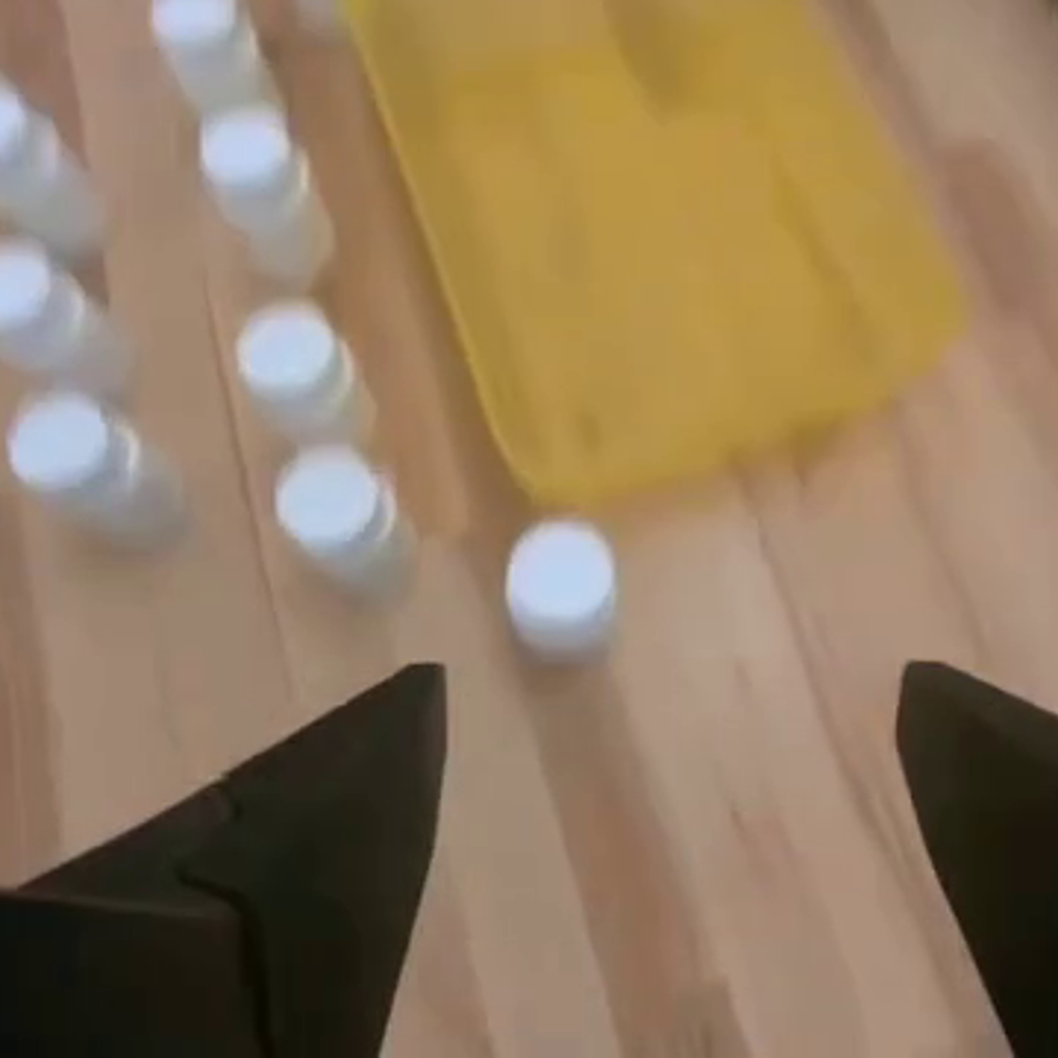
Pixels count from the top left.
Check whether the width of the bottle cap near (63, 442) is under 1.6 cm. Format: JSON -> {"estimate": false}
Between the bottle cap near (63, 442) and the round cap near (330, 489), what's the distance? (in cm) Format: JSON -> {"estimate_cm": 9.6}
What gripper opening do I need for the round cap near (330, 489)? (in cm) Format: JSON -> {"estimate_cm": 3.8}
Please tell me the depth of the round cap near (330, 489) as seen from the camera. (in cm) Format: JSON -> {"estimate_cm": 32.8}
